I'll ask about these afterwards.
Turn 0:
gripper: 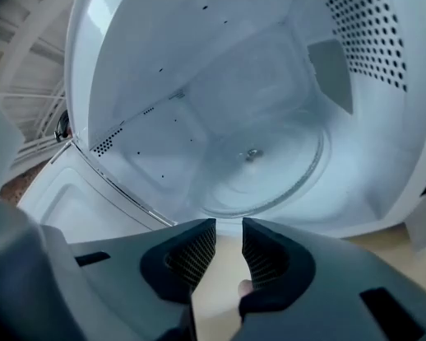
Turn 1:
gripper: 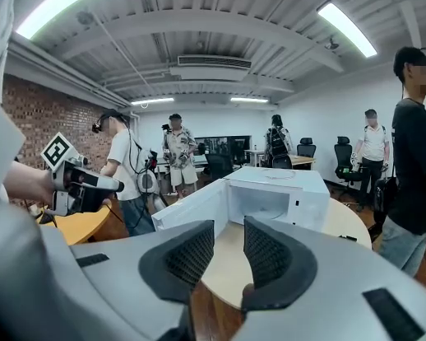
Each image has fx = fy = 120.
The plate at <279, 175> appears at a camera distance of 53.5 centimetres.
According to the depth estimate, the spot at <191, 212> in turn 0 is 21.3 centimetres from the camera.
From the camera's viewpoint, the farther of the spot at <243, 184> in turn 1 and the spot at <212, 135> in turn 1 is the spot at <212, 135> in turn 1.
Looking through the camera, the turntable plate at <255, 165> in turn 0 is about 20.4 centimetres away.
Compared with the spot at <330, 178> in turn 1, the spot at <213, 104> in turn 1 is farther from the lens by 156.4 centimetres.
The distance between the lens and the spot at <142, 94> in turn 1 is 342.4 centimetres.
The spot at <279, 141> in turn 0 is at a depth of 19.7 centimetres.
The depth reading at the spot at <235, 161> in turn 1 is 461.3 centimetres.
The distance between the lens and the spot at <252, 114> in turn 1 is 440.9 centimetres.
